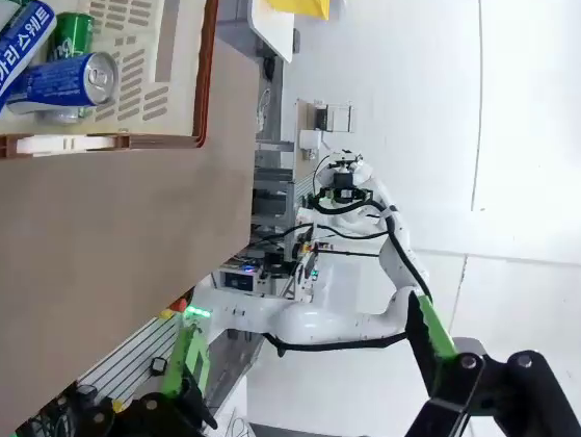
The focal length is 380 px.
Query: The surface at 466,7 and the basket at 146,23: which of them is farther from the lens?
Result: the surface at 466,7
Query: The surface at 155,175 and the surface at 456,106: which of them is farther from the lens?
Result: the surface at 456,106
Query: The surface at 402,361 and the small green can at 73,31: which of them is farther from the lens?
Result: the surface at 402,361
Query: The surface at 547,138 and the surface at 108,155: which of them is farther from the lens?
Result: the surface at 547,138
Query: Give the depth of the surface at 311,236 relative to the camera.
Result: 312 cm
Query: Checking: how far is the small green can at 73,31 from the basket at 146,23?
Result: 9 cm
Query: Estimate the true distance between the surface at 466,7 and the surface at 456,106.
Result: 122 cm
